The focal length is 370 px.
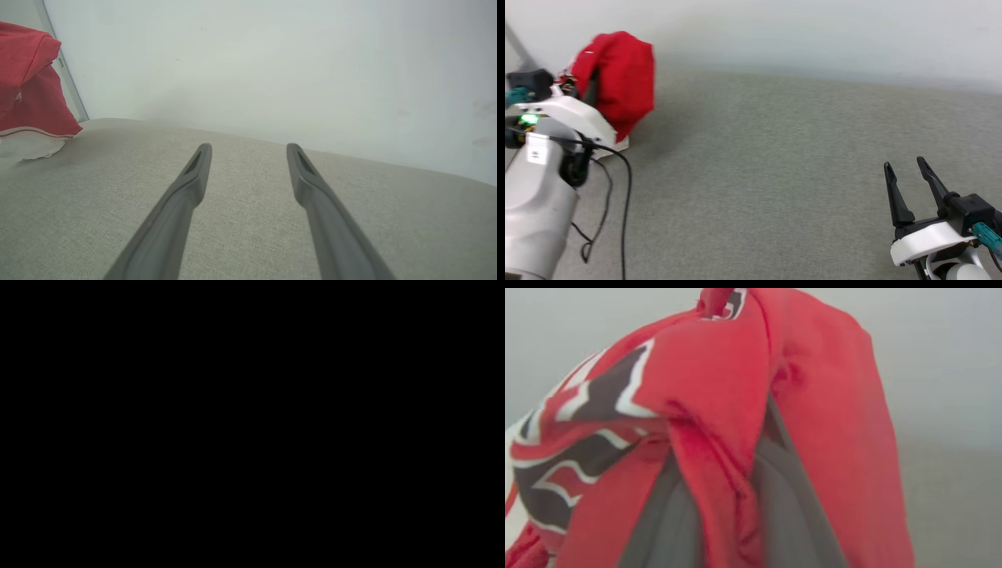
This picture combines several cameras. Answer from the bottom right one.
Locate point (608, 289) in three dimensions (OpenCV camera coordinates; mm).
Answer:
(-223, -211, 535)

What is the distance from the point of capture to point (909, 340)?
0.519m

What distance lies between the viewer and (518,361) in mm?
649

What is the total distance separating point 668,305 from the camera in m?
0.537

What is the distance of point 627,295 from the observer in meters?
0.537

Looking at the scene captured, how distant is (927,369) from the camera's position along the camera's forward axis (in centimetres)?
54.5

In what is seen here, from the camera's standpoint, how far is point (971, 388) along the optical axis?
1.819ft

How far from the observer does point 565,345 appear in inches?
24.12

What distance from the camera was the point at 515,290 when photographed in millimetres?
558

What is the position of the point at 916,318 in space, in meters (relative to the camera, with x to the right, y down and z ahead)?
(0.227, -0.150, 0.499)

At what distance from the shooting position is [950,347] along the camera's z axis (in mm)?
518
